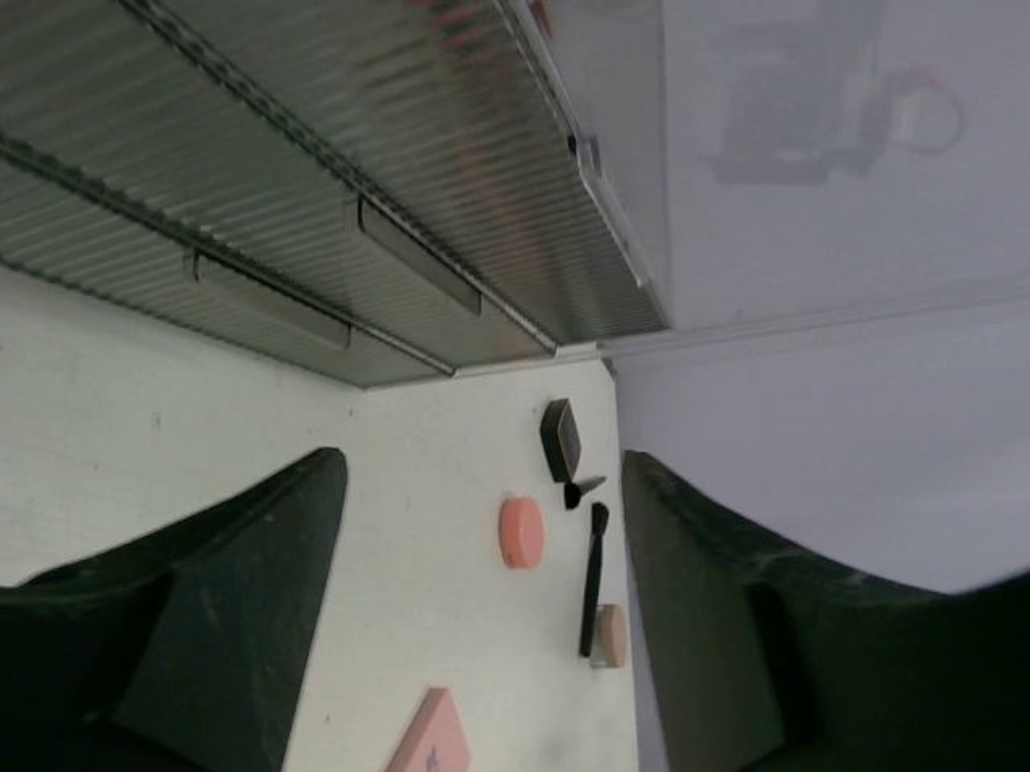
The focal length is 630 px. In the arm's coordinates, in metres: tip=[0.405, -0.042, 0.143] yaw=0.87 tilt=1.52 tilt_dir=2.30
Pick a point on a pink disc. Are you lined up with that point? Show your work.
Pink disc: pixel (519, 533)
Where the gripper would land if lowered straight down: (102, 523)
Offset right in the image ≈ 0.306 m
Offset up in the image ≈ 0.089 m
Image right, in the arm's axes = (cos(yaw), sin(yaw)) = (cos(0.87), sin(0.87)) = (0.645, 0.764)
Image up, in the arm's axes = (-sin(yaw), cos(yaw)) = (-0.764, 0.645)
Move = offset right × image right + offset up × image up = 0.306 × (0.645, 0.764) + 0.089 × (-0.764, 0.645) = (0.129, 0.291) m
Goal = tip + move = (0.405, -0.042) + (0.129, 0.291) = (0.534, 0.249) m
Length of the move = √(0.129² + 0.291²) = 0.318 m
Lined up (within 0.02 m)? 0.318 ≥ 0.02, so no
